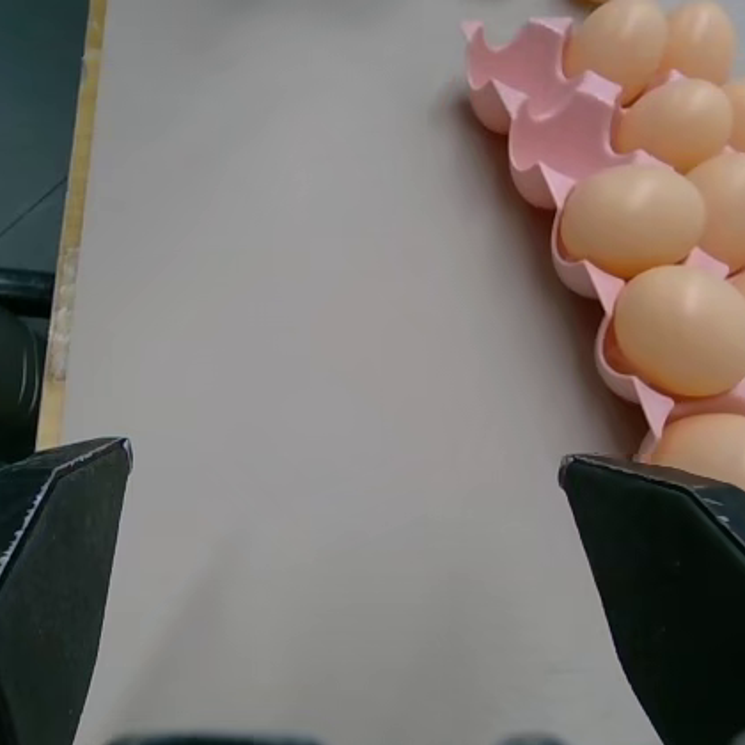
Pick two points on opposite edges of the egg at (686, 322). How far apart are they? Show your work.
True size ≈ 4.2 cm
Endpoints: (686, 268), (686, 396)
Size in pixels = 396 − 268 = 128 px
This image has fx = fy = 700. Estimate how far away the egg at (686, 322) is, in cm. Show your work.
Distance = focal length × true size ÷ size in pixels = 700 × 4.2 ÷ 128 = 23.0 cm
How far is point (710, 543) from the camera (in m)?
0.069
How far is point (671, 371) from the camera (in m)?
0.227
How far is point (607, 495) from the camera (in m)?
0.092
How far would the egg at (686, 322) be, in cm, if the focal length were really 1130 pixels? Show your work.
Distance = focal length × true size ÷ size in pixels = 1130 × 4.2 ÷ 128 = 37.1 cm
